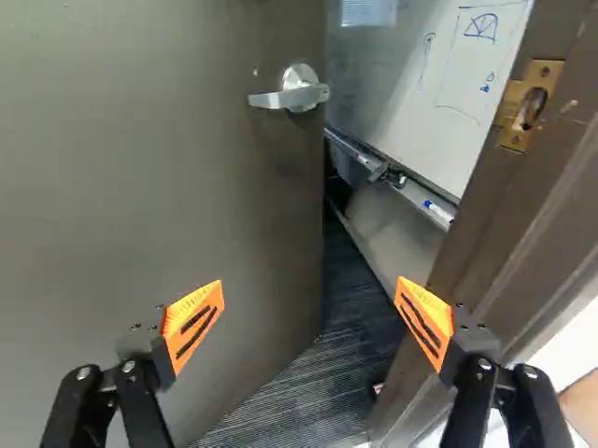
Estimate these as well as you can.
### Depth reading at the marker located at x=440, y=212, in centimeters? Tell me briefly.
Its depth is about 68.2 cm.

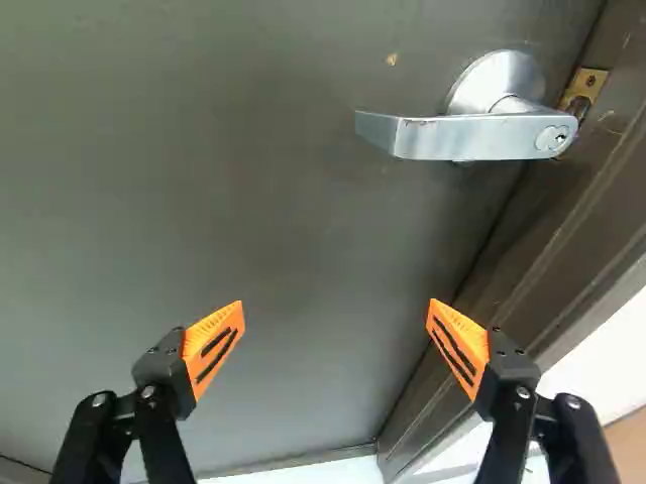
### Depth reading at the brass plate located at x=584, y=90, in centimeters? Tell me briefly.
Its depth is about 17.5 cm.

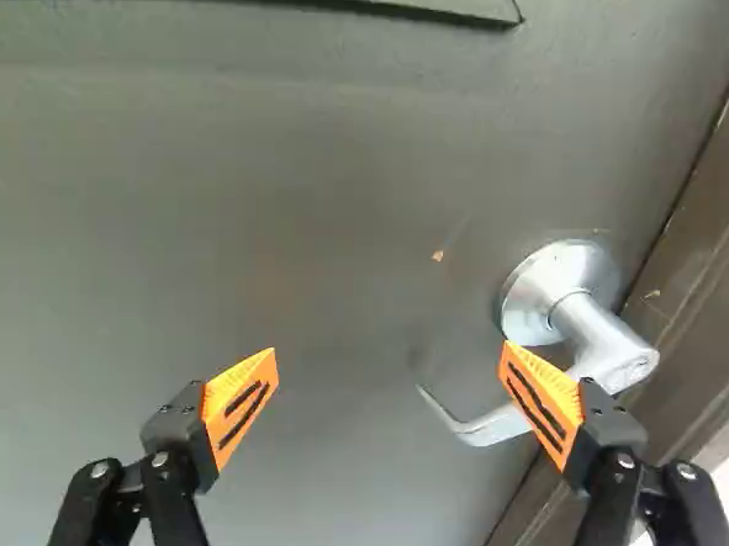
### Depth reading at the silver lever handle located at x=560, y=289, in centimeters? Tell me briefly.
Its depth is about 18.9 cm.

